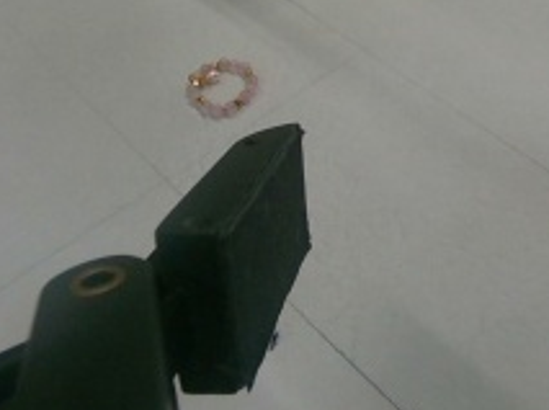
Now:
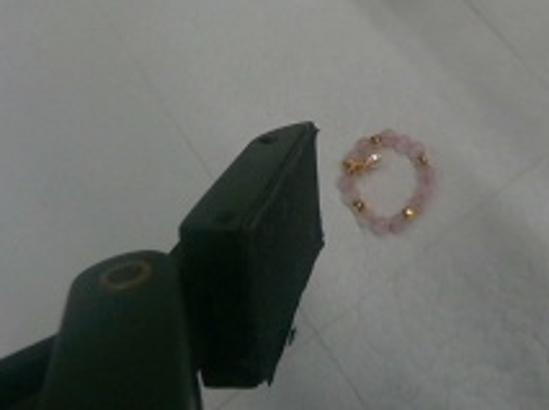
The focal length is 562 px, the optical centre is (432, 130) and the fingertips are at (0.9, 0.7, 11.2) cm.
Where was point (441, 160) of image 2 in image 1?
[264, 74]
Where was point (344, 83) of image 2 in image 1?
[191, 38]
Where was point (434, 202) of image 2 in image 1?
[258, 97]
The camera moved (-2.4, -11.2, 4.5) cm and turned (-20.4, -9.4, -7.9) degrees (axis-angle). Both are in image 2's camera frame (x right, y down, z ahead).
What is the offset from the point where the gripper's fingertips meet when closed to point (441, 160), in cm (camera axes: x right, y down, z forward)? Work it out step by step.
Same point in image 1: (264, 74)
Lens distortion: small
With the camera's turn undone = (264, 74) rotated by (20.4, 9.4, 7.9) degrees = (373, -158)
Disparity in y = -158 - 160 = -318 px
Pixels from centre = -158 - 130 = -288 px
Depth = (focal length · move down - pixels from centre · move ahead) / disparity = (562 · (-11.2) - (-288) · 4.5) / (-318) = (-6294.4 - (-1296)) / (-318) = -4998.4 / (-318) = 15.7 cm
Right of the camera = (x - centre x) · depth / focal length = (441 - 432) · 15.7 / 562 = 0.3 cm
Down from the camera = (y - centre y) · depth / focal length = (160 - 130) · 15.7 / 562 = 0.8 cm
Offset = (right, down, depth) - fingertips = (0.3, 0.8, 15.7) - (0.9, 0.7, 11.2) = (-0.6, 0.1, 4.5) cm
Would closing now pinch that exact spot? no
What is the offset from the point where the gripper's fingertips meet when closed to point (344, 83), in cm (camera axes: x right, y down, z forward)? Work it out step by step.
Same point in image 1: (191, 38)
Lens distortion: small
With the camera's turn undone = (191, 38) rotated by (20.4, 9.4, 7.9) degrees = (299, -209)
Disparity in y = -209 - 83 = -292 px
Pixels from centre = -209 - 130 = -339 px
Depth = (focal length · move down - pixels from centre · move ahead) / disparity = (562 · (-11.2) - (-339) · 4.5) / (-292) = (-6294.4 - (-1525.5)) / (-292) = -4768.9 / (-292) = 16.3 cm
Right of the camera = (x - centre x) · depth / focal length = (344 - 432) · 16.3 / 562 = -2.6 cm
Down from the camera = (y - centre y) · depth / focal length = (83 - 130) · 16.3 / 562 = -1.4 cm
Offset = (right, down, depth) - fingertips = (-2.6, -1.4, 16.3) - (0.9, 0.7, 11.2) = (-3.5, -2.1, 5.1) cm
Would closing now pinch that exact spot? no
